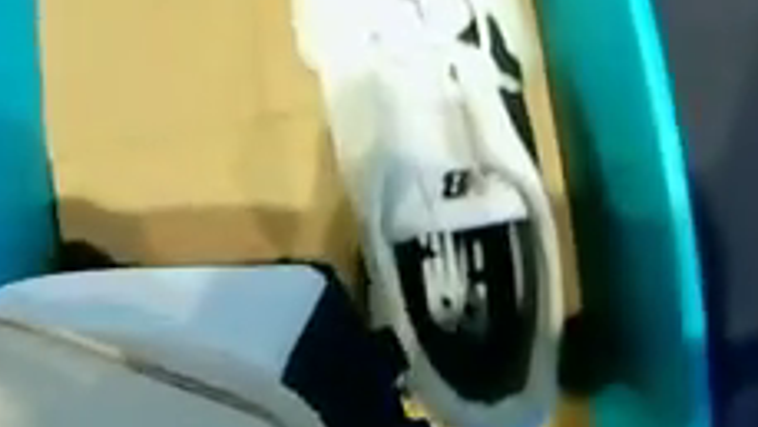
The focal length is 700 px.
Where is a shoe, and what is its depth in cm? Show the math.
Position in the image: (405, 4)
Edge pixels: (334, 150), (528, 125)
Size in the image = √((528 − 334)² + (150 − 125)²) = 196 px
Real size ≈ 7.7 cm
Distance from the camera = focal length × real size ÷ size in the image = 700 × 7.7 ÷ 196 = 27.5 cm
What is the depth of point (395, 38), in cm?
27.2
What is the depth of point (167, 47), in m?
0.370
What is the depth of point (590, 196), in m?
0.315
